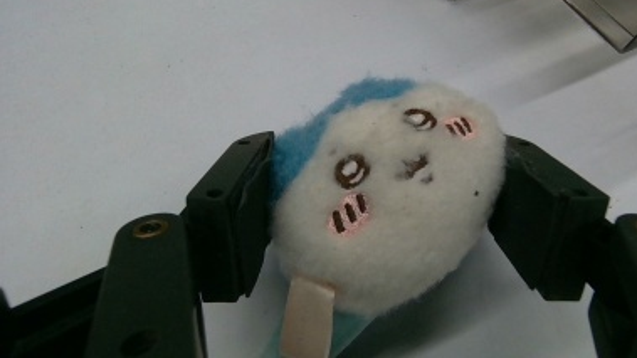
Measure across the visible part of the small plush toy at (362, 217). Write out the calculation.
True size ≈ 4.9 cm
Edge pixels: (273, 217), (488, 217)
Size in pixels = 488 − 273 = 215 px
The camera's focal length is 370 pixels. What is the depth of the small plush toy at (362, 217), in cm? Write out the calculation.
Depth = focal length × true size ÷ size in pixels = 370 × 4.9 ÷ 215 = 8.4 cm
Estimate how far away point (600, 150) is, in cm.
12.3
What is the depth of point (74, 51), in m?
0.160
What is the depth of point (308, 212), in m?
0.078
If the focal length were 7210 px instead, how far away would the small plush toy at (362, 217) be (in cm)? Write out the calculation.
Depth = focal length × true size ÷ size in pixels = 7210 × 4.9 ÷ 215 = 164.3 cm
